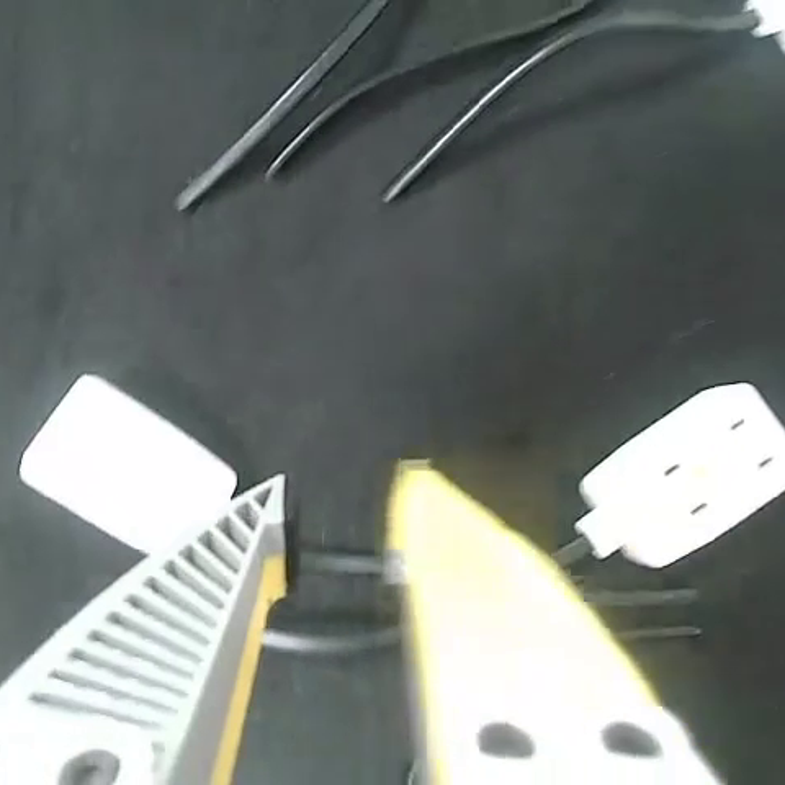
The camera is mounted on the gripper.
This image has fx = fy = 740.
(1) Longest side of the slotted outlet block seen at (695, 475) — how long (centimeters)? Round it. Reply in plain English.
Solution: Approximately 6 cm.
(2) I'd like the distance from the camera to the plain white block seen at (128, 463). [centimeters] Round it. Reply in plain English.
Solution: 20 cm, roughly.
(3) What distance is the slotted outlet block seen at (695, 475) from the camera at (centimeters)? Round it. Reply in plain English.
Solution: It's roughly 19 cm from the lens.
